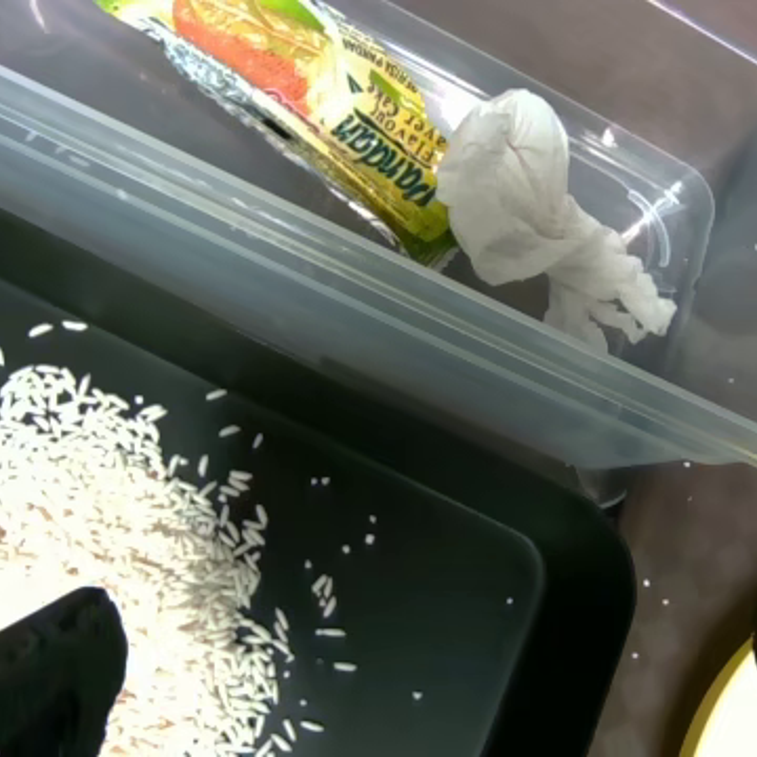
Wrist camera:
1. How far is the white tissue from where the fingertips are in centimetres? Return JSON.
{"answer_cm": 13}
2. distance from fingertips to the black tray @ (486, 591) in centimetres? Return JSON.
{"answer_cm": 13}
